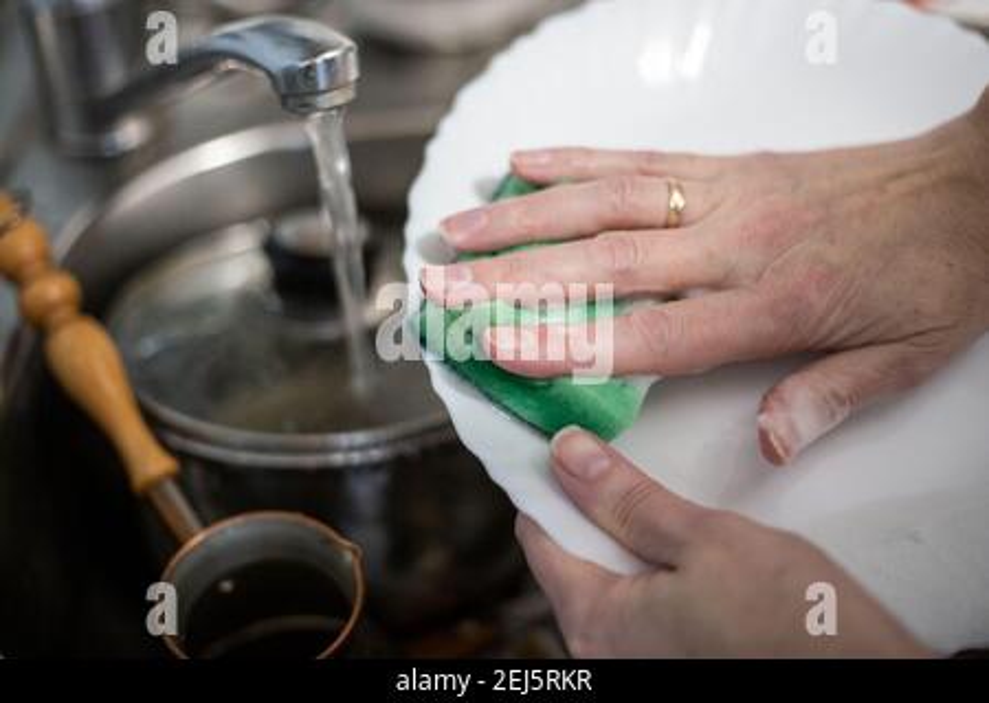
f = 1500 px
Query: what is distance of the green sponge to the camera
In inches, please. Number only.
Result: 19.0
